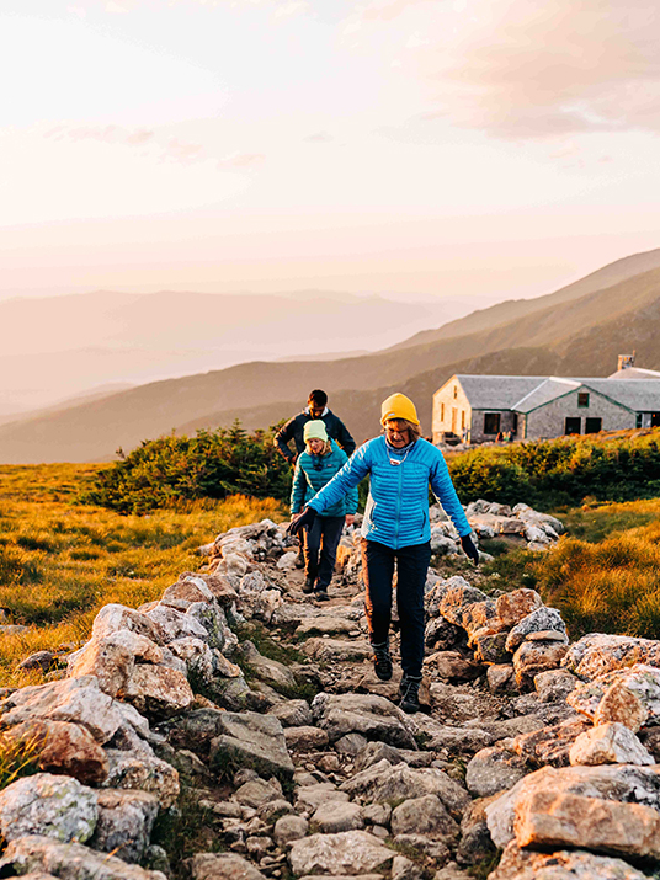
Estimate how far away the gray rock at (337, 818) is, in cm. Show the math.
Edges: (310, 820), (361, 813)
Actual size ~ 32.4 cm
Size in the image = sqrt((361 - 310)**2 + (820 - 813)**2) = 51 px
Focal length ~ 720 px
Depth = focal length * actual size / size in the image = 720 * 32.4 / 51 = 457.4 cm
